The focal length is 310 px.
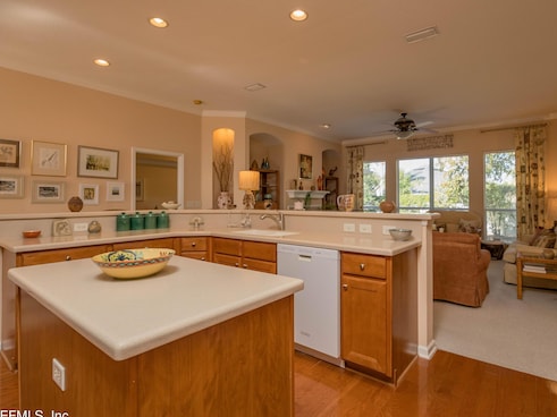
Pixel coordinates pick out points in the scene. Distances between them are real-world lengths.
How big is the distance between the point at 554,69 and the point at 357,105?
2.72m

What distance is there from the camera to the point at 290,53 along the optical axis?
134 inches

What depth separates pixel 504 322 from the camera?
9.66 feet

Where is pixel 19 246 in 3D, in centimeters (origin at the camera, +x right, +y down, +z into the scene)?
(-183, 26, 242)

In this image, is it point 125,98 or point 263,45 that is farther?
point 125,98

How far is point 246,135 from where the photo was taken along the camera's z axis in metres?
5.77

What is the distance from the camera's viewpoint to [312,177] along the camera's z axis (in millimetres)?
7458

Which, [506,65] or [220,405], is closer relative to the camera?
[220,405]

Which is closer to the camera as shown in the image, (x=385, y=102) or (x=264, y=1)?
(x=264, y=1)

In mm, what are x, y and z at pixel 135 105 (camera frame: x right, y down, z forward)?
(-2171, -1602, 4936)

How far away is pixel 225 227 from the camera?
3907 mm

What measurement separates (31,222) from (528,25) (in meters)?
4.84

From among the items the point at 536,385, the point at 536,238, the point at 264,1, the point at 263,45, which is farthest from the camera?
the point at 536,238

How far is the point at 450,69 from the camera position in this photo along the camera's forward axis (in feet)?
11.7

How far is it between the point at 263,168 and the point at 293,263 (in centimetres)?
471

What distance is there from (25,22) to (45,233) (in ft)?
6.52

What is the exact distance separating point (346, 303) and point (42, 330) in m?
1.68

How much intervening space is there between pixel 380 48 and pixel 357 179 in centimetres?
521

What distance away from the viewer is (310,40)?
10.1 feet

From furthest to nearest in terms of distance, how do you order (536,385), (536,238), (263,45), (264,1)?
(536,238) → (263,45) → (264,1) → (536,385)

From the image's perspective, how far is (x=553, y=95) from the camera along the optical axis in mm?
4354

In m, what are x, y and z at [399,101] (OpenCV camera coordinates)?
(2.06, -1.81, 4.90)

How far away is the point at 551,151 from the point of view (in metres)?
5.45
